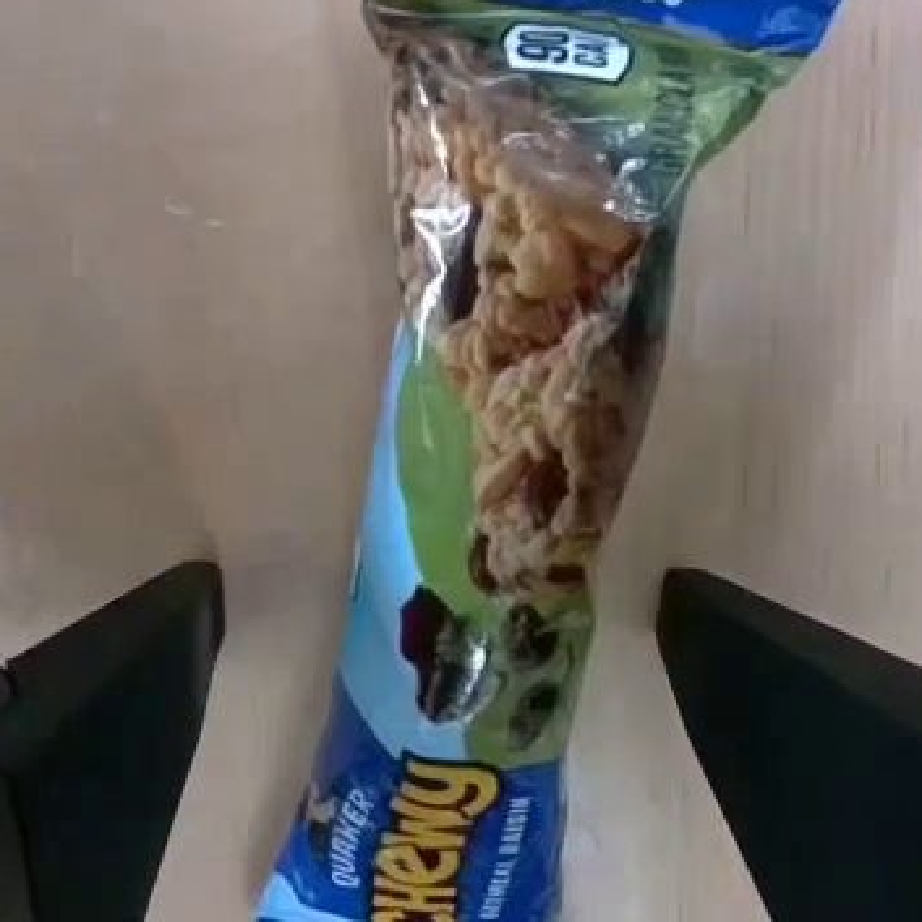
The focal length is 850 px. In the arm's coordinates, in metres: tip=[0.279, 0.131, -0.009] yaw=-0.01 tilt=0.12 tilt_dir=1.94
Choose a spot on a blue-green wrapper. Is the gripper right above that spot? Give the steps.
Blue-green wrapper: pixel (518, 481)
Going straight down, the gripper lands at: (457, 608)
Offset right in the picture ≈ 0.005 m
Offset up in the picture ≈ 0.022 m
Picture right, in the arm's axes = (cos(yaw), sin(yaw)) = (cos(-0.01), sin(-0.01)) = (1.000, -0.010)
Picture up, in the arm's axes = (-sin(yaw), cos(yaw)) = (0.010, 1.000)
Move = offset right × picture right + offset up × picture up = 0.005 × (1.000, -0.010) + 0.022 × (0.010, 1.000) = (0.005, 0.022) m
Goal = tip + move = (0.279, 0.131) + (0.005, 0.022) = (0.284, 0.153) m
Distance to move = √(0.005² + 0.022²) = 0.023 m
Lined up (within 0.02 m)? 0.023 ≥ 0.02, so no
